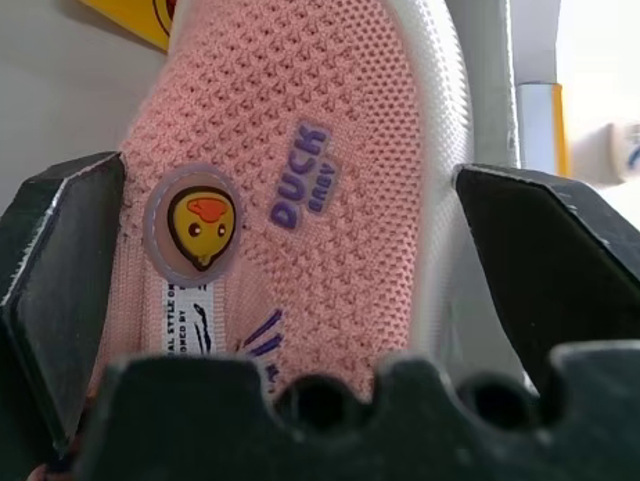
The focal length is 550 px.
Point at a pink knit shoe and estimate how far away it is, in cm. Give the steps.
Pixel: (292, 150)
Opposite edges: (133, 126), (455, 165)
Size in pixels = sqrt((455 - 133)^2 + (165 - 126)^2) = 324 px
Real size: about 6.3 cm
Depth = focal length * real size / size in pixels = 550 * 6.3 / 324 = 10.7 cm
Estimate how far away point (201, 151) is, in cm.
10.5
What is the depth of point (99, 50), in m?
0.135
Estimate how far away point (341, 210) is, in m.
0.101
